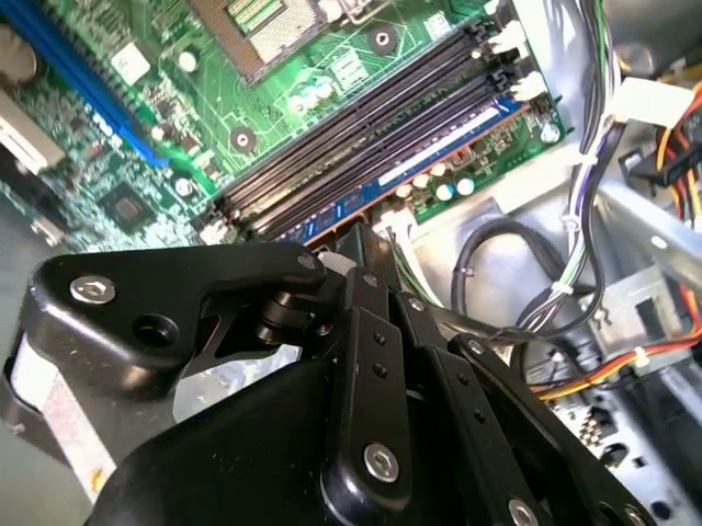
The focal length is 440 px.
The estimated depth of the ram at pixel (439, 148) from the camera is 17.4 cm.
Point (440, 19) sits 17.4 cm from the camera.
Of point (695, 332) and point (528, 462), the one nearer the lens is point (528, 462).
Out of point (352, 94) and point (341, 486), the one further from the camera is point (352, 94).
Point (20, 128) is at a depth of 18.8 cm.
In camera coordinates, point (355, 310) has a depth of 10.0 cm.
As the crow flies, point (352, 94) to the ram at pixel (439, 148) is 4.7 cm.
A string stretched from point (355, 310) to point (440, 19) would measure 13.7 cm.
